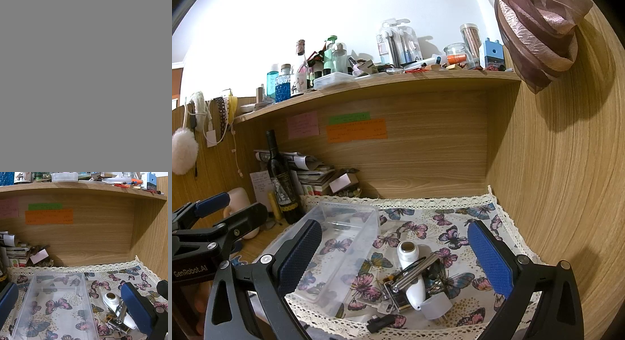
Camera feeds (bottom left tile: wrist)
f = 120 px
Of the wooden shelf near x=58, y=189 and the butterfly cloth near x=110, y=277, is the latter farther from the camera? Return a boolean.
true
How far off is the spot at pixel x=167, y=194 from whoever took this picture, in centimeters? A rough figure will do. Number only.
34
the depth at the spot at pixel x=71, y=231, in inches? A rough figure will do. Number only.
21
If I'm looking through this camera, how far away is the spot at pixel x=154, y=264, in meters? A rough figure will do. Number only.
0.47
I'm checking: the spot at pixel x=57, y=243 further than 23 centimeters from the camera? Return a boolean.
true
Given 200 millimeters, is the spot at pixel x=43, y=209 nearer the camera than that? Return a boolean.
false
